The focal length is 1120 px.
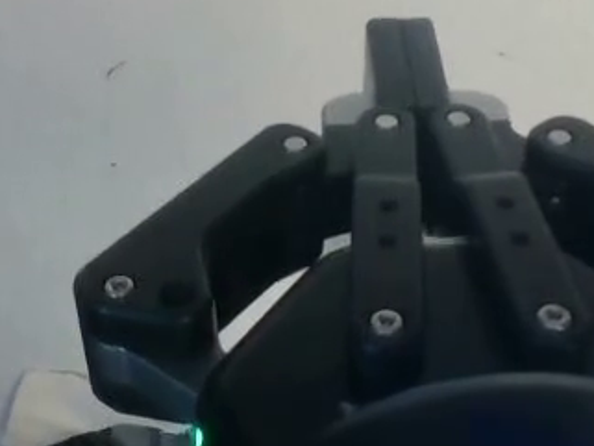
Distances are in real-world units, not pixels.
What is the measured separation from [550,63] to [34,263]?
37.1 cm

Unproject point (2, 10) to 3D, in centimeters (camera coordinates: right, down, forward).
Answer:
(-16.3, -11.8, 62.0)

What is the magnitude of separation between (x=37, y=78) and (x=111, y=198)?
10.5 cm

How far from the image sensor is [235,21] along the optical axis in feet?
2.05

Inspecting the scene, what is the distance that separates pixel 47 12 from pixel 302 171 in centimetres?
47.5

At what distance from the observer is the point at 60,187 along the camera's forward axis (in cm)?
72.2

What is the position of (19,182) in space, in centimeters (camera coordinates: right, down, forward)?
(-17.8, -2.6, 71.8)

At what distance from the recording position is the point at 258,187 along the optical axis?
0.17 meters

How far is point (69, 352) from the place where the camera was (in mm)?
851

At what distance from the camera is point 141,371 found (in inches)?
6.18

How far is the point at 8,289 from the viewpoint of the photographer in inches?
31.37

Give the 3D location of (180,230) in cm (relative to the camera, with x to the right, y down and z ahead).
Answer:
(-1.7, 0.1, 16.5)

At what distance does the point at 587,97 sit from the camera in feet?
2.19

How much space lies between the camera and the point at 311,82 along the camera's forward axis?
2.160 feet

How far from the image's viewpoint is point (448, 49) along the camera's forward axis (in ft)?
2.10

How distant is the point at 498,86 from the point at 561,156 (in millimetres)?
492
